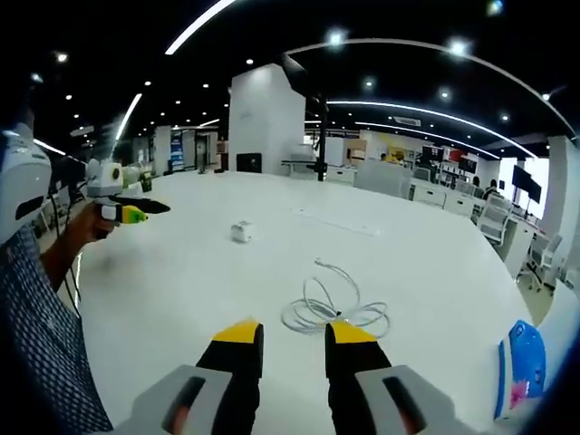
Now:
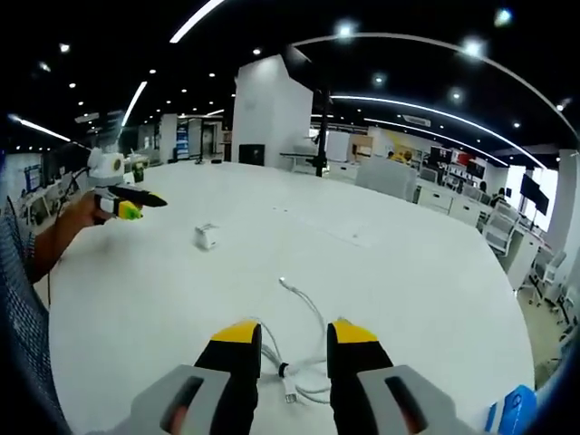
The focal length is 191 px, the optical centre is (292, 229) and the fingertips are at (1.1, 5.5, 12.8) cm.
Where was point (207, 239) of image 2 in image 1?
[244, 233]
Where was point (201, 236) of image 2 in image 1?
[239, 230]
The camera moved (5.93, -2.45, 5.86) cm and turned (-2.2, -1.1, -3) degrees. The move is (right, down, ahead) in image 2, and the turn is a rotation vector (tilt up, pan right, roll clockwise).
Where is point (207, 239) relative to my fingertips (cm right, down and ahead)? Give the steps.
Match in image 1: (244, 233)
Lens distortion: too large to triangulate
Depth by eye ≈ 31.4 cm
Right of the camera ≈ -15.1 cm
Down from the camera ≈ 1.9 cm
Offset = (right, down, depth) - fingertips = (-15.1, 1.9, 31.4) - (1.1, 5.5, 12.8) = (-16.2, -3.6, 18.6) cm
Is that point where the fingertips would close? no
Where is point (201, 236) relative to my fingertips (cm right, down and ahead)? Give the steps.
Match in image 1: (239, 230)
Lens distortion: too large to triangulate
Depth by eye ≈ 32.0 cm
Right of the camera ≈ -16.5 cm
Down from the camera ≈ 1.3 cm
Offset = (right, down, depth) - fingertips = (-16.5, 1.3, 32.0) - (1.1, 5.5, 12.8) = (-17.6, -4.2, 19.2) cm
Is that point where the fingertips would close? no
